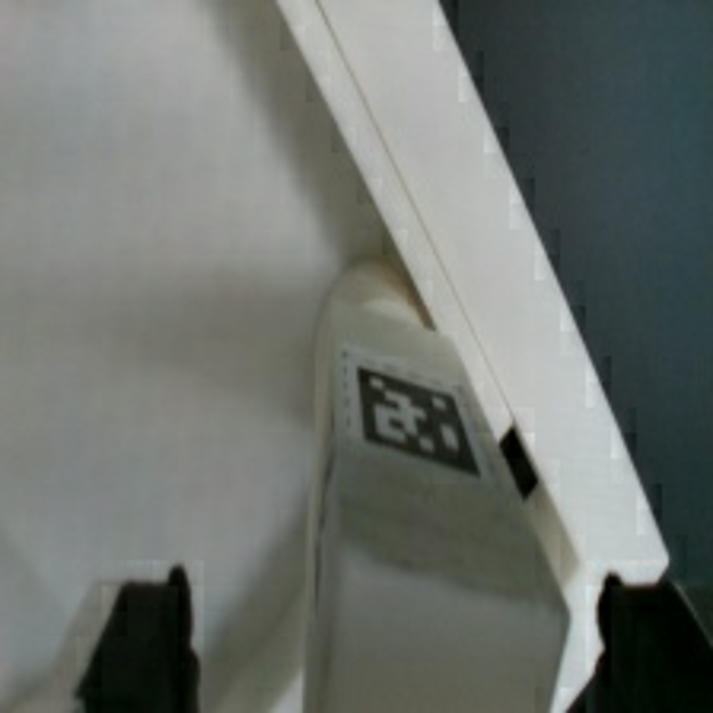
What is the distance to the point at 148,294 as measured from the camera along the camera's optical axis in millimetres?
148

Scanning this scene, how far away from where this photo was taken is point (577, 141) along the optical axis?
15.3 centimetres

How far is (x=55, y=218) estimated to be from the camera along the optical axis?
0.467 ft

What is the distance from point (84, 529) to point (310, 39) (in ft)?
0.37

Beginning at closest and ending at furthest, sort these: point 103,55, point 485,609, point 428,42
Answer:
point 485,609
point 428,42
point 103,55

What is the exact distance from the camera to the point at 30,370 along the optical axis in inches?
5.87

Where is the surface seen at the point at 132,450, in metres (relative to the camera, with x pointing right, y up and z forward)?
(-0.070, -0.017, 0.155)

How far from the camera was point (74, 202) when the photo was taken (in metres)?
0.14

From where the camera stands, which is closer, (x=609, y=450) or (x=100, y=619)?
(x=100, y=619)

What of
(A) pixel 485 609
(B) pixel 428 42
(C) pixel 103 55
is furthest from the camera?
(C) pixel 103 55

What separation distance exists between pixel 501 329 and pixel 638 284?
63 millimetres

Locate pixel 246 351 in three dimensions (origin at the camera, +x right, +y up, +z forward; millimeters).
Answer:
(-35, 0, 152)

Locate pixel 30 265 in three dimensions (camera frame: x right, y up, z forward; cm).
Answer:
(-9.5, 1.4, 14.4)

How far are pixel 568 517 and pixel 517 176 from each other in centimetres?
5.8

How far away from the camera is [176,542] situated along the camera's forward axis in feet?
0.53

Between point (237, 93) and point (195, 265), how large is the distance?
0.100 ft

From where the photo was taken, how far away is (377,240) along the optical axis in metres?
0.15

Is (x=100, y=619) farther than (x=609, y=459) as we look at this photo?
No

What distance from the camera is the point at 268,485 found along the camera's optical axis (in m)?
0.16

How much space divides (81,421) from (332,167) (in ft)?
0.29

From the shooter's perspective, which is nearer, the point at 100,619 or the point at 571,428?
the point at 100,619

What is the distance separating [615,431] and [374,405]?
0.08 meters

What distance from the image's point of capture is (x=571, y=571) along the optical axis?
0.15 meters
